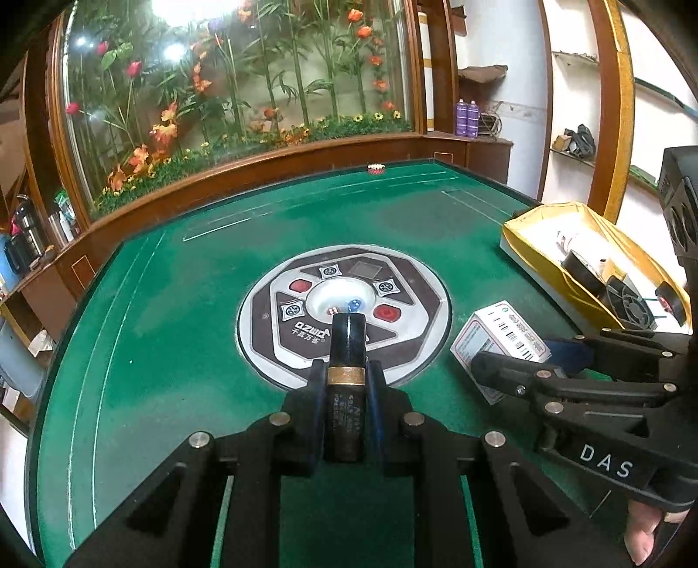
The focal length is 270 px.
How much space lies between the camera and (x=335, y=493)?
0.119 metres

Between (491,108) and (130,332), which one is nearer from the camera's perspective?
(130,332)

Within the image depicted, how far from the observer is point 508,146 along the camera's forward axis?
121.6cm

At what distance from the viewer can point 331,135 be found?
1.121 meters

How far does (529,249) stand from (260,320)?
10.46 inches

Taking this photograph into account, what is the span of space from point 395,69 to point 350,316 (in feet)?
4.906

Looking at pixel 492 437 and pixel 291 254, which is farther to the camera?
pixel 291 254

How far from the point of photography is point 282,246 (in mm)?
329

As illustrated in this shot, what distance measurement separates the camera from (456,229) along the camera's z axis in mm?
327

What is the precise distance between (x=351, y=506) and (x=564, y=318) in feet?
0.776

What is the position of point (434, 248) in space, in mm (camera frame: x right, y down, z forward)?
(102, -53, 296)

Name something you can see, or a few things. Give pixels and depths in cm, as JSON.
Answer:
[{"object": "black cylinder", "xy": [346, 344], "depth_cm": 12.3}]

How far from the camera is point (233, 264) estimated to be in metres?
0.308

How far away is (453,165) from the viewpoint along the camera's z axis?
565 millimetres

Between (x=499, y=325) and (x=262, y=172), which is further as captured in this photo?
(x=262, y=172)

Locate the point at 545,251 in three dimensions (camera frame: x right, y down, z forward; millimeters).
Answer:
(223, -48, 238)

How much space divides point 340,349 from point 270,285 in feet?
0.552

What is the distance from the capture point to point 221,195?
1.036 m
